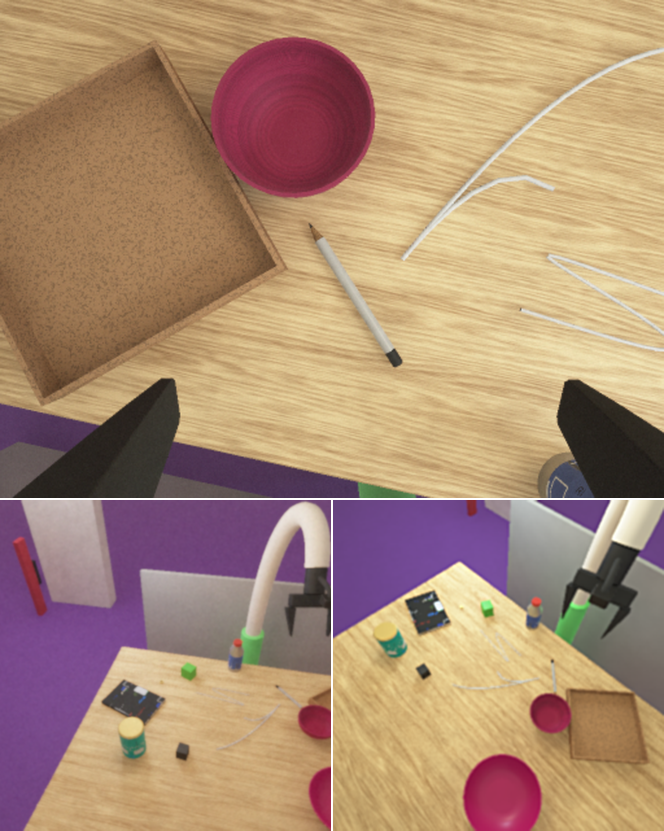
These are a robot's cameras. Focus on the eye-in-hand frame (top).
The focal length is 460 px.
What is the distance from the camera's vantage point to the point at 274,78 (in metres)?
0.366

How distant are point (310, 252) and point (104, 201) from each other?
0.174m

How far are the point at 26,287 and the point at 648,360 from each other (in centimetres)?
50.6

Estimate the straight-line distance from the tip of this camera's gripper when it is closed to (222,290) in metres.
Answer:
0.266

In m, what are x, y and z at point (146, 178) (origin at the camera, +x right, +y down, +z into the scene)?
(-0.153, -0.058, 0.376)

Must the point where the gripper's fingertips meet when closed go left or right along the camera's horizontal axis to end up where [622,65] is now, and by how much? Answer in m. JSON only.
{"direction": "right", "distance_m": 0.237}

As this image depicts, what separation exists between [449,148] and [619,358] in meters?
0.219

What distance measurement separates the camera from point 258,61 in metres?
0.348

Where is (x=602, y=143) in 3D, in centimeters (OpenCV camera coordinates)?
(22.6, -8.9, 38.2)

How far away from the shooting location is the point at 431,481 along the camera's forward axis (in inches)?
14.18

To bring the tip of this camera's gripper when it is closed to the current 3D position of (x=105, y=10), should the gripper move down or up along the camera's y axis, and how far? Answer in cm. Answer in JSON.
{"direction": "up", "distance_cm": 24.3}

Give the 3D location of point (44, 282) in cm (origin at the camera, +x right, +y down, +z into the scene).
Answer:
(-23.2, 2.8, 36.9)

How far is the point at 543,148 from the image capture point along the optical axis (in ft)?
1.251

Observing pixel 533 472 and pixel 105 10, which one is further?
pixel 105 10

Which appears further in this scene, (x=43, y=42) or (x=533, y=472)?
(x=43, y=42)

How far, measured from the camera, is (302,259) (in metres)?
0.374

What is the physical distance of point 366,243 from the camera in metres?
0.375

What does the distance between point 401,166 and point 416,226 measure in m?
0.052

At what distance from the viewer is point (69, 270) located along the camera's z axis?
1.213 ft

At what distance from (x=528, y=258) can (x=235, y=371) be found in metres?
0.256

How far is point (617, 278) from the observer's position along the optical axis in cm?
37.0

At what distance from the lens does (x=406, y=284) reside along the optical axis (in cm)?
37.2

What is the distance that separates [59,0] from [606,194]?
49.0 centimetres

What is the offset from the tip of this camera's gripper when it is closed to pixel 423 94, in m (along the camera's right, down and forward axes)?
(0.067, -0.171, 0.263)
